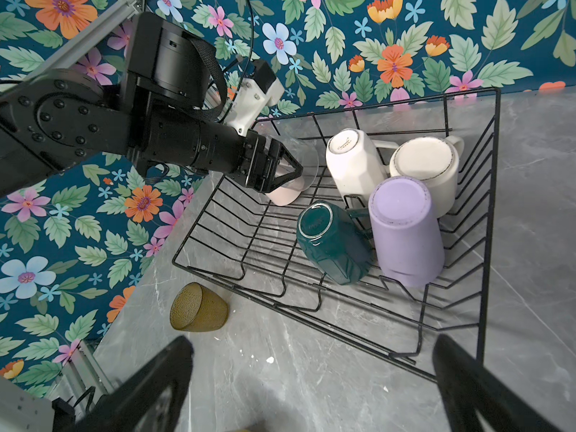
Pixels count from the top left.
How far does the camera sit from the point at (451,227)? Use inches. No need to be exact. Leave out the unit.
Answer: 13
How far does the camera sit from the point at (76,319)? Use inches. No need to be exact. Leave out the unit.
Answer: 26
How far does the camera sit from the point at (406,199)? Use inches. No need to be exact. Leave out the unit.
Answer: 9
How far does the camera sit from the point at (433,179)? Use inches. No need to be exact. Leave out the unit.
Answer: 11
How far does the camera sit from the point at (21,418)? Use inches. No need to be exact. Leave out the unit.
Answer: 14
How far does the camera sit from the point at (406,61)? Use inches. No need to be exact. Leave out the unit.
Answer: 17
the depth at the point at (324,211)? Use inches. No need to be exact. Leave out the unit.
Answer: 12
